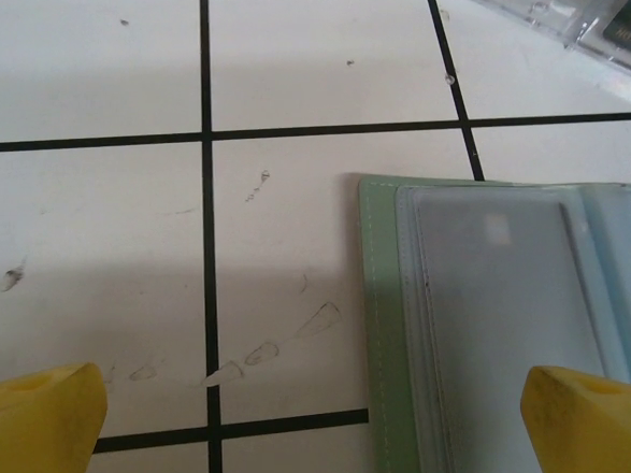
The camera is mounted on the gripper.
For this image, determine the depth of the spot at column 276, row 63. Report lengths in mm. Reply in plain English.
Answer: The spot at column 276, row 63 lies at roughly 169 millimeters from the camera.
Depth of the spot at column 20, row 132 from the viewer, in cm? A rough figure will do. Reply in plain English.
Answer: In camera coordinates, the spot at column 20, row 132 has a depth of 15 centimeters.
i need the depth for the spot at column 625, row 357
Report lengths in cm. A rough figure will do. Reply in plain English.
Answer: The camera is separated from the spot at column 625, row 357 by 14 centimeters.
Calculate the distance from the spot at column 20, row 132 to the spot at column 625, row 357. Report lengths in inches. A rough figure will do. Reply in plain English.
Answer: The distance from the spot at column 20, row 132 to the spot at column 625, row 357 is 9 inches.
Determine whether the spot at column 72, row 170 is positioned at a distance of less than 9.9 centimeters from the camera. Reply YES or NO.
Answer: NO
